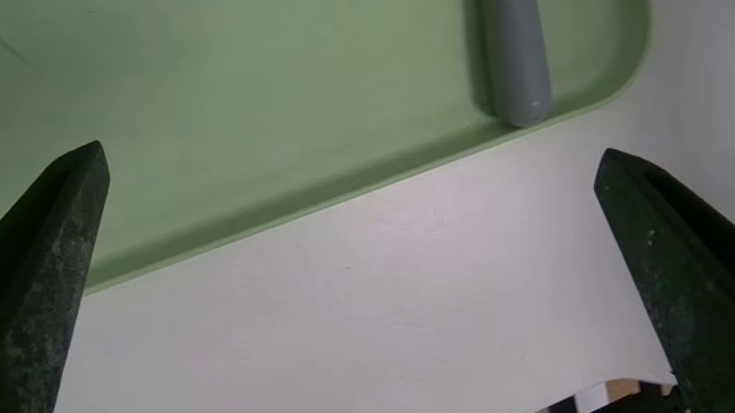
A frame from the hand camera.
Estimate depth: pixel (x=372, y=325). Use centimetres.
It's 29.4 cm away.
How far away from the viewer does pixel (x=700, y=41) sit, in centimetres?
Close to 32.5 cm.
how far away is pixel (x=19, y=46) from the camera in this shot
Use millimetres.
Its depth is about 221 mm.
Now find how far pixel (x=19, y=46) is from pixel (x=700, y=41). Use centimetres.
About 29.9 cm, straight-line.
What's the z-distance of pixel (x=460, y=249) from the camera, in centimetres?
30.2 cm, roughly.
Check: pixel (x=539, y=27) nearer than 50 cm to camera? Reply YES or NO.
YES
